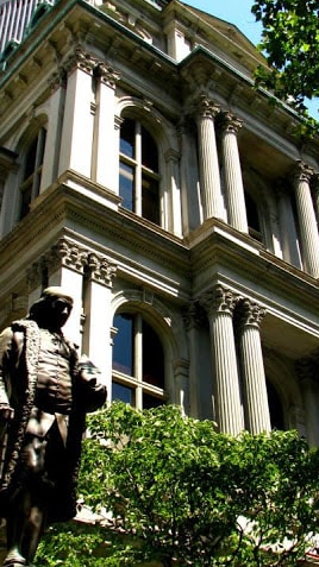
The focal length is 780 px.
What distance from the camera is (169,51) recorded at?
29.7m

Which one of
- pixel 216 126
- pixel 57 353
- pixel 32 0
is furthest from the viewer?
pixel 32 0

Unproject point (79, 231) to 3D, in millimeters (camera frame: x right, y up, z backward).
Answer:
(-2048, 1336, -19956)

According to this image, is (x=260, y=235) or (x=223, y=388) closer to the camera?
(x=223, y=388)

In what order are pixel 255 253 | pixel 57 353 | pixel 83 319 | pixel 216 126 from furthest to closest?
pixel 216 126 > pixel 255 253 > pixel 83 319 > pixel 57 353

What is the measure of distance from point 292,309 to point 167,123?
7797 millimetres

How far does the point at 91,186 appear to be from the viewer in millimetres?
20810

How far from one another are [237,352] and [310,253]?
659 cm

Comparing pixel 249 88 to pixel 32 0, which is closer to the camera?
pixel 249 88

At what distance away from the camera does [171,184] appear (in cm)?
2501

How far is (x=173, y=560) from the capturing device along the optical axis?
41.2 feet

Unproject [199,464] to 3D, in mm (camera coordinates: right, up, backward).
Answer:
(609, -2763, -12029)

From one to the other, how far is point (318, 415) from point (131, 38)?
1349cm

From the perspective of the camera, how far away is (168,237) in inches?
873

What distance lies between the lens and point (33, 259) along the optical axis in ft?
68.2

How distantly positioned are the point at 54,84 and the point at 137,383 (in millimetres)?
10535

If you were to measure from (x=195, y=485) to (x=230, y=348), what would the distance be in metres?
8.58

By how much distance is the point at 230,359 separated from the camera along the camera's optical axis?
20169 mm

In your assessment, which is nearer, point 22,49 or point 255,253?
point 255,253

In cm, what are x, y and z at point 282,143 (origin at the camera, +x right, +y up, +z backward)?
(454, 518, -2884)

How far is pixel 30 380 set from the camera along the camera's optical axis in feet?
23.0

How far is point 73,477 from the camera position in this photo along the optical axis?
700cm

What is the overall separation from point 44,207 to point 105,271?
242cm
